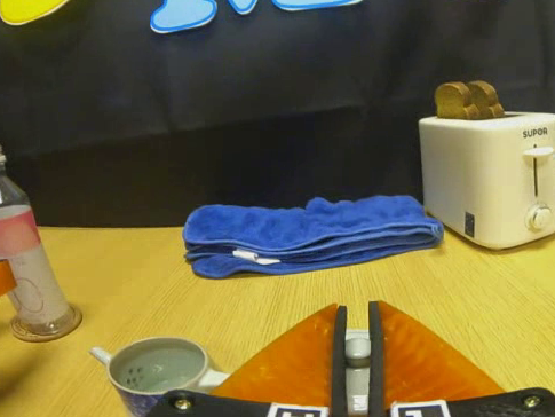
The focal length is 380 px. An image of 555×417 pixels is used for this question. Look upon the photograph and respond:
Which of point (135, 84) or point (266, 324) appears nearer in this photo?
point (266, 324)

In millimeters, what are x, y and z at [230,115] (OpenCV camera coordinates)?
(-81, -171, 586)

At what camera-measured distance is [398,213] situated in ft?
1.60

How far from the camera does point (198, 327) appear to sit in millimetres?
319

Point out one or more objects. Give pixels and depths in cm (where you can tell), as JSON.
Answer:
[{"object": "bottle", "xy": [14, 249]}, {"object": "white toaster", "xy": [494, 180], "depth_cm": 33.3}, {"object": "teapot lid", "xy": [357, 347], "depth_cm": 11.4}, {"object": "folded blue towel", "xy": [306, 231], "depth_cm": 46.6}]

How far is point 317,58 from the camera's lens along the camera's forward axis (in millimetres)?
545

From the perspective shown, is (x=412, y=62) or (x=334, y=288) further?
(x=412, y=62)

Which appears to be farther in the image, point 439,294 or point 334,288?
point 334,288

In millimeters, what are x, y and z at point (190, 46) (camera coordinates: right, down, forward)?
(-161, -301, 556)

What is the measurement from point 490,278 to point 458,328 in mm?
91

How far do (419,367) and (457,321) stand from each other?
0.20m

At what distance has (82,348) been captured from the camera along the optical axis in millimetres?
281

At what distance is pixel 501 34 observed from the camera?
50.3cm

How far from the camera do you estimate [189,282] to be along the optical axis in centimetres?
42.3

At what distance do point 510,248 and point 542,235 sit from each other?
42mm

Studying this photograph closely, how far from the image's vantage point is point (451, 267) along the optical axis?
35.5 cm

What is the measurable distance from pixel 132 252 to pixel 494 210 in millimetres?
507

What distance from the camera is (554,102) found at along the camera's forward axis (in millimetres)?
520
